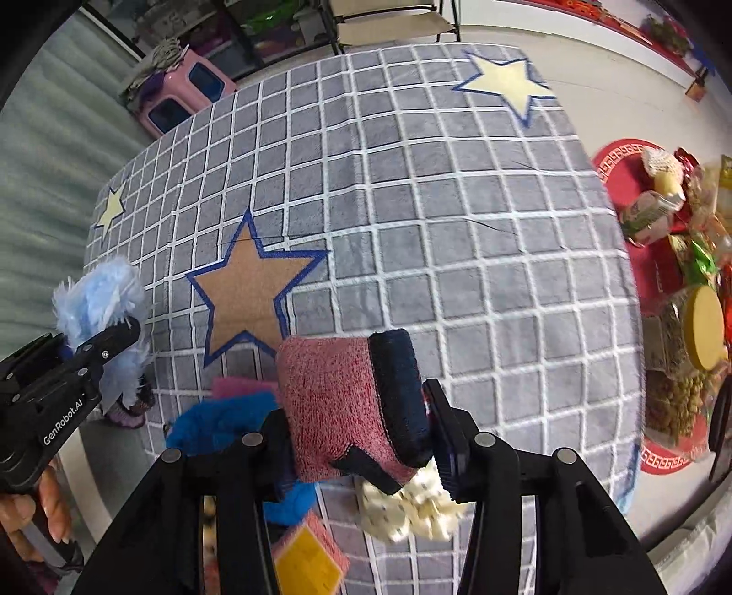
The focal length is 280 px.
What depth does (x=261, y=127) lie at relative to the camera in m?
0.260

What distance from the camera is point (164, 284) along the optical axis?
10.41 inches

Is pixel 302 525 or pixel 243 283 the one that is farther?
pixel 243 283

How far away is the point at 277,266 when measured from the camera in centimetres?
23.6

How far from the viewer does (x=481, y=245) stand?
0.205 metres

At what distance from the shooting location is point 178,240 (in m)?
0.267

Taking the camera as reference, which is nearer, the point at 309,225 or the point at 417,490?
the point at 417,490

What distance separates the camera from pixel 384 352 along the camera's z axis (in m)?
0.094

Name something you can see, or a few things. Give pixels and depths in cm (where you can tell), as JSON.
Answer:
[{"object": "orange star", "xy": [251, 293], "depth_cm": 23.8}, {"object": "blue cloth", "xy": [219, 420], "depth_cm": 15.9}, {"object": "cream patterned cloth", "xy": [411, 503], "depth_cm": 15.3}, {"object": "red mat", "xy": [627, 174]}, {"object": "dark navy cuff", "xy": [401, 398], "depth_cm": 8.7}]

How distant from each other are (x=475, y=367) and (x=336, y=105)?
0.951 feet

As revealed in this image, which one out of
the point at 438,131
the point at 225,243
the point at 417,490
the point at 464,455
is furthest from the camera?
the point at 225,243

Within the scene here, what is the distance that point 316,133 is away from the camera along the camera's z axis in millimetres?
245

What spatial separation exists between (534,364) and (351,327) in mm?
147

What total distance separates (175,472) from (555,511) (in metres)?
0.106

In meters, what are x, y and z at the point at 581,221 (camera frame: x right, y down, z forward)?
(0.186, -0.079, 0.186)

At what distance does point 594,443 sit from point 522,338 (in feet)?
0.408

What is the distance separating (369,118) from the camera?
0.234 meters

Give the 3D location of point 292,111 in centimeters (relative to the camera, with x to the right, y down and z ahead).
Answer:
(-8.8, -22.8, 25.3)
